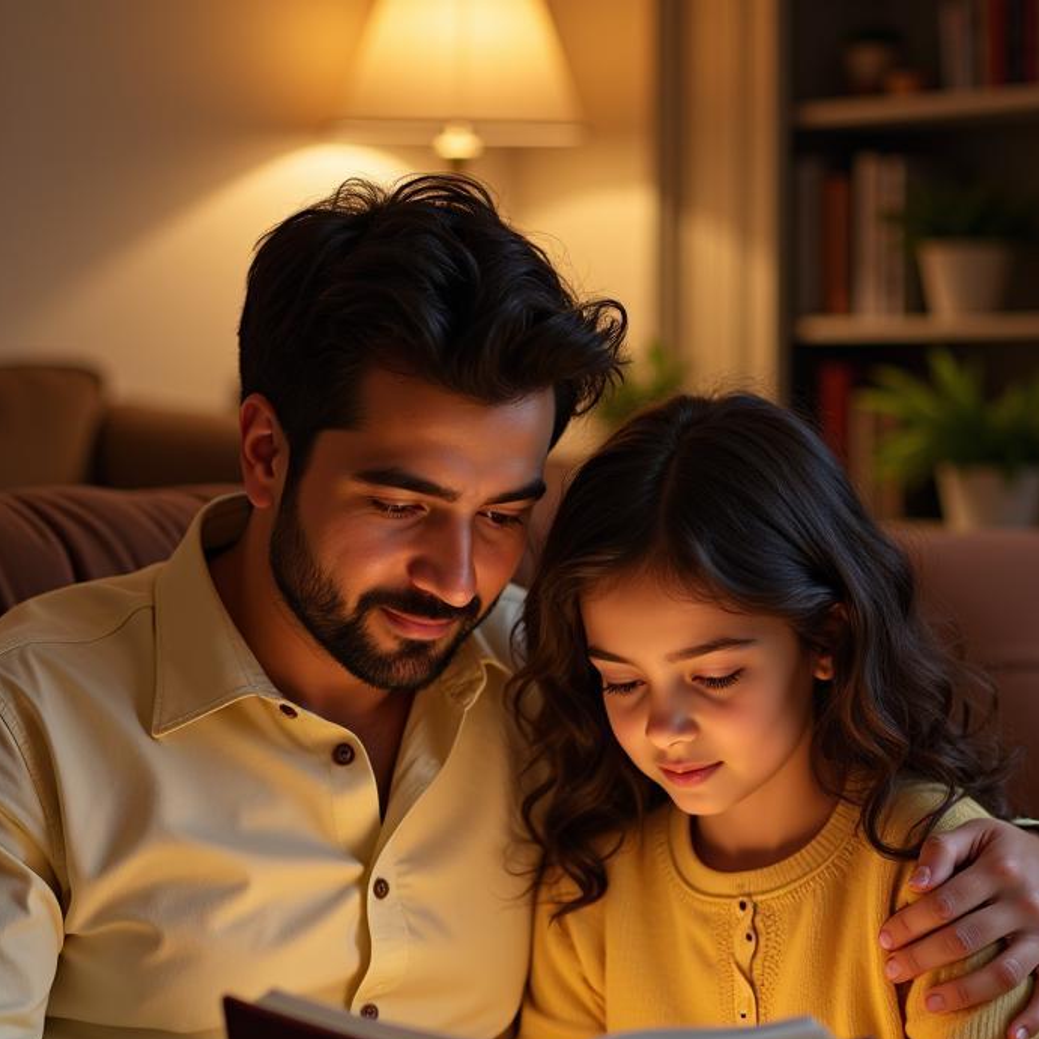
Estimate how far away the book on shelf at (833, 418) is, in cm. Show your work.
Edges: (846, 361), (844, 465)
True size ≈ 19.9 cm
Size in the image = √((846 − 844)² + (465 − 361)²) = 104 px
Focal length ≈ 2060 px
Distance = focal length × true size ÷ size in the image = 2060 × 19.9 ÷ 104 = 394.2 cm
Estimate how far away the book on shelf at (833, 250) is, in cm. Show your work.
Edges: (836, 168), (835, 315)
True size ≈ 28.2 cm
Size in the image = √((836 − 835)² + (315 − 168)²) = 147 px
Distance = focal length × true size ÷ size in the image = 2060 × 28.2 ÷ 147 = 395.2 cm
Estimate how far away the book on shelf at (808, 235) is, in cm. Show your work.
Edges: (809, 156), (805, 315)
True size ≈ 30.7 cm
Size in the image = √((809 − 805)² + (315 − 156)²) = 159 px
Distance = focal length × true size ÷ size in the image = 2060 × 30.7 ÷ 159 = 397.7 cm
